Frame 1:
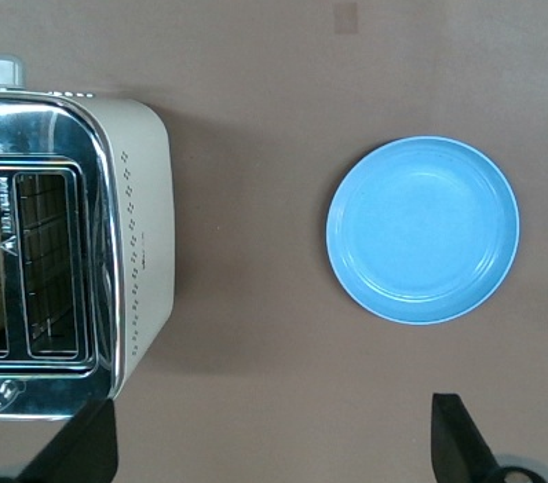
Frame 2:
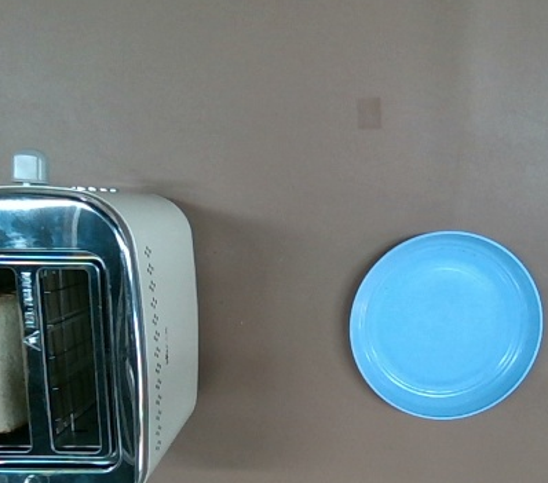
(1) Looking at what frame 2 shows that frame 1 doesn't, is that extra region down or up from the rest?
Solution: up
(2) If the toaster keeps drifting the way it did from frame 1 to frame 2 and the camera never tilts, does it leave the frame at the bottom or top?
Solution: bottom
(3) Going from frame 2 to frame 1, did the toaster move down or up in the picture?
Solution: up
